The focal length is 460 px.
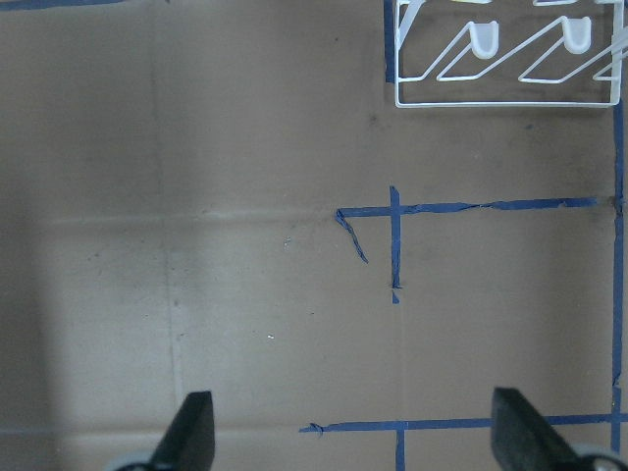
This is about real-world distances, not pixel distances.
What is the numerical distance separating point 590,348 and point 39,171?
63.4 centimetres

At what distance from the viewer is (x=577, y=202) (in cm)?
48.8

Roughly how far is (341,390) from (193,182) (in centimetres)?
28.2

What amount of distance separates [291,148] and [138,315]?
0.25 meters

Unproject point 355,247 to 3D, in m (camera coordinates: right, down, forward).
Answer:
(0.043, 0.013, 0.497)

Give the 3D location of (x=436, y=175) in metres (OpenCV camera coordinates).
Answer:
(0.129, -0.065, 0.489)

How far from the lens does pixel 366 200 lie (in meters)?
0.49

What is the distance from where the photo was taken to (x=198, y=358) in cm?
51.1

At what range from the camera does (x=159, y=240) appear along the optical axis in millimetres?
502

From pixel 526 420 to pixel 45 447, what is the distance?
1.903 ft

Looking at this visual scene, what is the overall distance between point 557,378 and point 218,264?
39.5 centimetres

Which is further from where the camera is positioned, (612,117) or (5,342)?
(5,342)

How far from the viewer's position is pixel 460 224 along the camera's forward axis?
49.2 cm

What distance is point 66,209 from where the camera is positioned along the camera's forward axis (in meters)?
0.50

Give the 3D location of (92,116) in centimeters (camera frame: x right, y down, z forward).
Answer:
(-24.1, -12.9, 49.2)

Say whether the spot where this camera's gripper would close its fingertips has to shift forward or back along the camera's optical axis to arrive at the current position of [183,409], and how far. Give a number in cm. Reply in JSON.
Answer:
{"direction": "back", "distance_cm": 2.8}

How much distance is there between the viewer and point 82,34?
486 millimetres

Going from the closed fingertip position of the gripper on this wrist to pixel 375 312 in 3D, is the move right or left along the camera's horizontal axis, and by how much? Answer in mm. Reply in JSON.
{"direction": "right", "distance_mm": 53}

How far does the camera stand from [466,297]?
0.50 meters

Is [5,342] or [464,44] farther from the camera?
[5,342]

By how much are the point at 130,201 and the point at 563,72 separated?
481 millimetres

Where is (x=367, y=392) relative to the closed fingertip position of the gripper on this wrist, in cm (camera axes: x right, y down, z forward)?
(4.6, 11.8, 35.0)

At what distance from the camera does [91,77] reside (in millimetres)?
489

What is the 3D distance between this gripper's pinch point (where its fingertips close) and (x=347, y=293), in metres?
0.34
